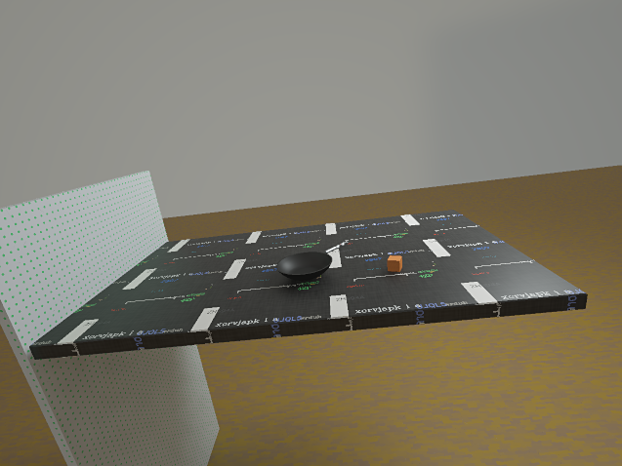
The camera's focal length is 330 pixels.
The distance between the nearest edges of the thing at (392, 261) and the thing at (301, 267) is 114 millimetres.
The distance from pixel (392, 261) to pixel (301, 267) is 206 millimetres.
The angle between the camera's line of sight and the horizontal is 18 deg.
